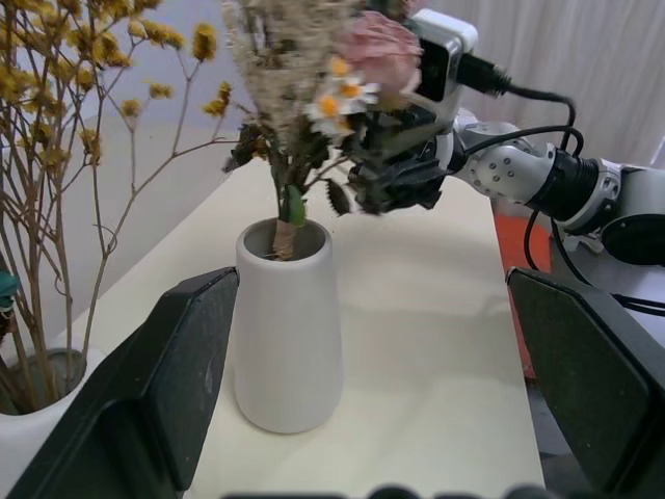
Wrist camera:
The z-distance from the camera to the surface at [276, 287] is 0.230 m.
Measured in 3D, the distance from the surface at [383, 78] to the surface at [393, 450] is 0.238 m.
For the wider vase near [287, 334] versus the surface at [550, 359], closer to the camera is the surface at [550, 359].
Measured from the camera, the surface at [383, 78] is 0.190 m away.
